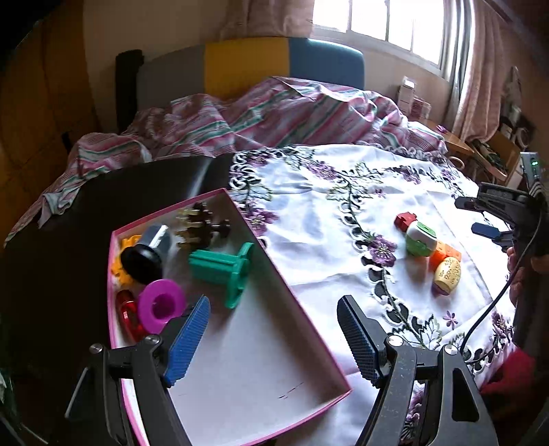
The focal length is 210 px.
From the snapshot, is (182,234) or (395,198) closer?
(182,234)

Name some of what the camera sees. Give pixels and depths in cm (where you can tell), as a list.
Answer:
- green spool (223, 268): 20.0 cm
- window (381, 23)
- headboard (247, 65): 67.7 cm
- purple ring (161, 304)
- striped blanket (260, 113): 61.5 cm
- pink box (299, 311): 18.3 cm

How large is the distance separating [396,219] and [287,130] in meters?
0.445

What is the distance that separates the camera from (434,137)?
0.481 metres

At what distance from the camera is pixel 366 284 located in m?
0.236

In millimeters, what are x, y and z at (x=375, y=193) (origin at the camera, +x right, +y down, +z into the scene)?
(198, -89, 367)

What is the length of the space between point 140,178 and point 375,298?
515 millimetres

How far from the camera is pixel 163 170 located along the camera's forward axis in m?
0.423

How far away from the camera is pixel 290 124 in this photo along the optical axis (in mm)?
585

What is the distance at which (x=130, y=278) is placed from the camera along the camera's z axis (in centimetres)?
22.0

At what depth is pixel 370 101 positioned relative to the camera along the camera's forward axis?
57.5cm

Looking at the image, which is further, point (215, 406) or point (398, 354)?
point (215, 406)

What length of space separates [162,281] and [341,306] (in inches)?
6.34

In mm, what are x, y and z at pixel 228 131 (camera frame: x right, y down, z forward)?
(-137, -330, 576)

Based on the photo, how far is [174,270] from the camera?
238 millimetres

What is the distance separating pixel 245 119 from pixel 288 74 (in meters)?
0.377

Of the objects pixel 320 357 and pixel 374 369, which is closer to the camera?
pixel 374 369

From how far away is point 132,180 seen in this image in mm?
404
